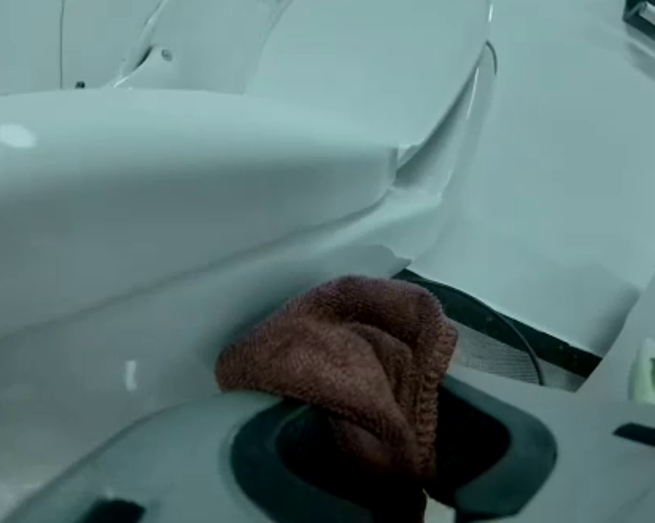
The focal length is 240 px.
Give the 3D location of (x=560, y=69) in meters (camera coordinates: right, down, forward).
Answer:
(0.535, -0.475, 0.293)

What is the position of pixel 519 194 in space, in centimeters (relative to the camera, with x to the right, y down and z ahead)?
(48.4, -17.0, 47.0)

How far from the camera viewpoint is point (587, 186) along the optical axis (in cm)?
35.6

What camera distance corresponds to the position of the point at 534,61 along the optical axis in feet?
1.059

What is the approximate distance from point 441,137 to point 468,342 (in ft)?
2.067

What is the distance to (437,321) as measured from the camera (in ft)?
0.292

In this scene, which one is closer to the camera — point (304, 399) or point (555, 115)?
point (304, 399)

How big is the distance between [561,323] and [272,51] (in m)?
0.996

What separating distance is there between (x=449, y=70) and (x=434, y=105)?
51mm

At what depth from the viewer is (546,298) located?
0.511 meters

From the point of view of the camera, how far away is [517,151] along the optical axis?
0.435m

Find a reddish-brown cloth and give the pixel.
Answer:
(353, 356)

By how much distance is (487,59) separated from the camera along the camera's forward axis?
0.191 meters

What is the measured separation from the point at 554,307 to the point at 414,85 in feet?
2.384

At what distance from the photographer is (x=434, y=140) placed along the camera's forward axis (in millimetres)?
236

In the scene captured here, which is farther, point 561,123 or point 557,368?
point 557,368

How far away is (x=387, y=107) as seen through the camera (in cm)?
24.6

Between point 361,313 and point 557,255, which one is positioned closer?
point 361,313
